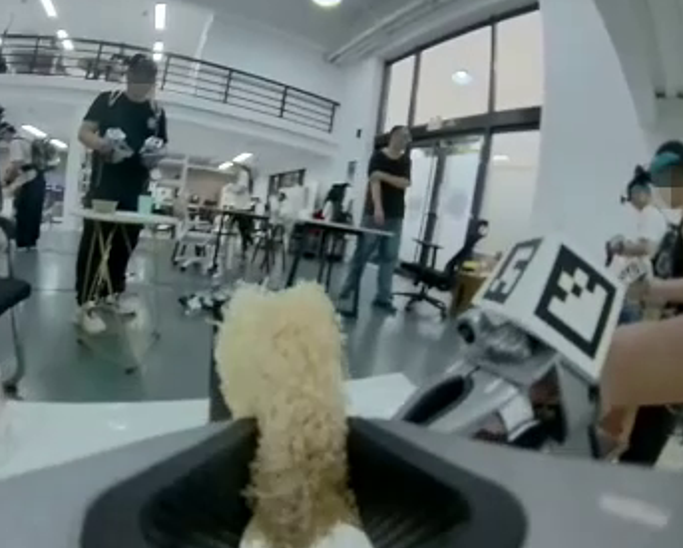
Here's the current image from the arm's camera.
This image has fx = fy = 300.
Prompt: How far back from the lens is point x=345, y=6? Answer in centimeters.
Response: around 517.9 cm

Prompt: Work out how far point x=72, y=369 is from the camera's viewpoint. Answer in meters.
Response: around 0.978 m

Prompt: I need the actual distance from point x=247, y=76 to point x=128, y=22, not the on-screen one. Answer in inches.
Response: around 122.2 in

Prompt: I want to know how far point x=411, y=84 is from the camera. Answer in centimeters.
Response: around 553.6 cm

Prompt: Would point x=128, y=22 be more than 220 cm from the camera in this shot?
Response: yes

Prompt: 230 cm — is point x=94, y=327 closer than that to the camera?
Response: yes

